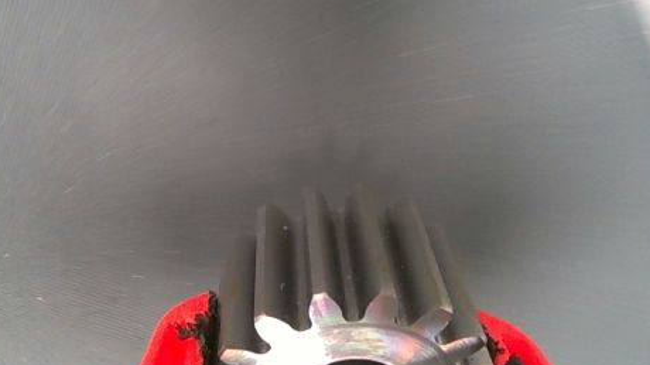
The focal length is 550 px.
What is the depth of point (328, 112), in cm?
12.1
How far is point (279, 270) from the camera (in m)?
0.081
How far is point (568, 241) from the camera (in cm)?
14.4
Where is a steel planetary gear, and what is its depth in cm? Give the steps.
Pixel: (353, 350)
Edge pixels: (221, 321), (483, 333)
Apparent size = sqrt((483 - 221)**2 + (333 - 321)**2) = 262 px
Actual size ~ 3.7 cm
Depth = focal length * actual size / apparent size = 550 * 3.7 / 262 = 7.8 cm
